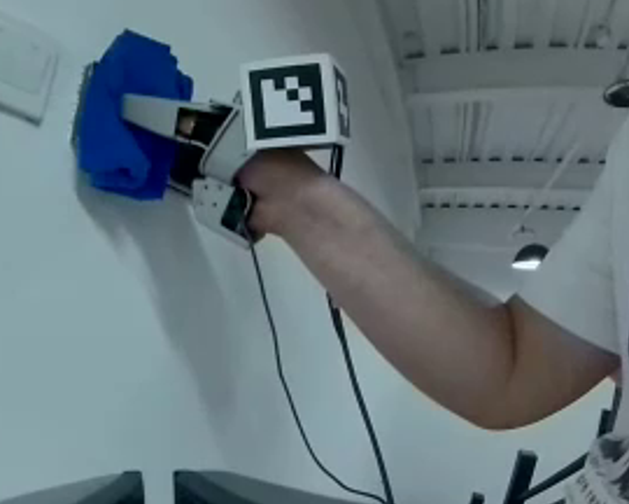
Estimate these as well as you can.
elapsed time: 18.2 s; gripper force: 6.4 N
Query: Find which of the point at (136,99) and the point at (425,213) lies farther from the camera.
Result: the point at (425,213)
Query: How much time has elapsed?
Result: The elapsed time is 18.2 s.
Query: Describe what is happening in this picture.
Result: A person's arm is stretched out holding a gripper device that presses a blue cloth-like item against a pale wall.
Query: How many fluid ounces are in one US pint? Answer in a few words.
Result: 16 fluid ounces
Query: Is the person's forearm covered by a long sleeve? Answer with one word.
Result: No
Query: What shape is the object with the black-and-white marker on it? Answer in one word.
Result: Cube
